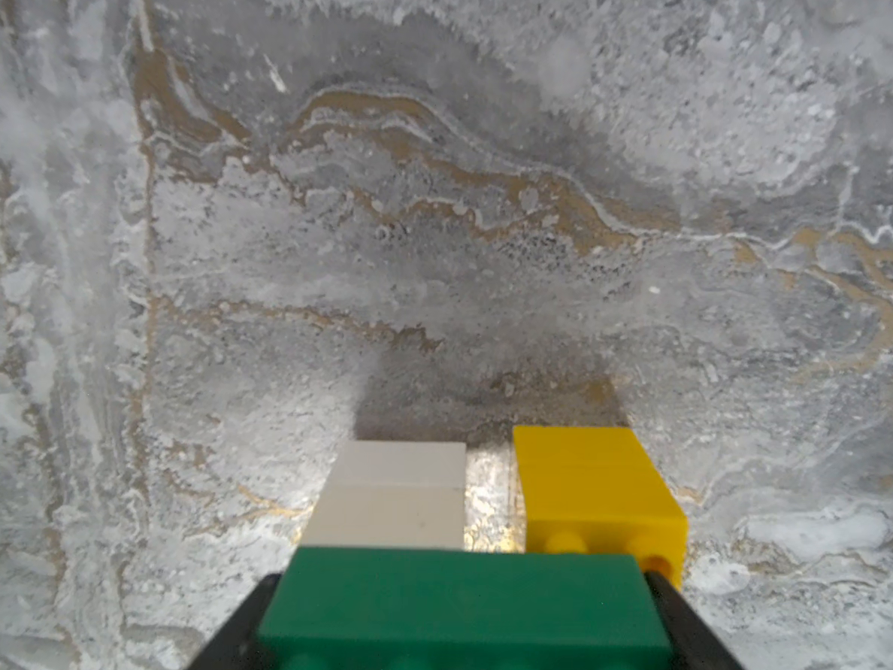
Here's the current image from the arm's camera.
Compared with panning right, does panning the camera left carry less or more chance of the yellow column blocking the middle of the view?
less

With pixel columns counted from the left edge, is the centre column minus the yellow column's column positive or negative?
negative

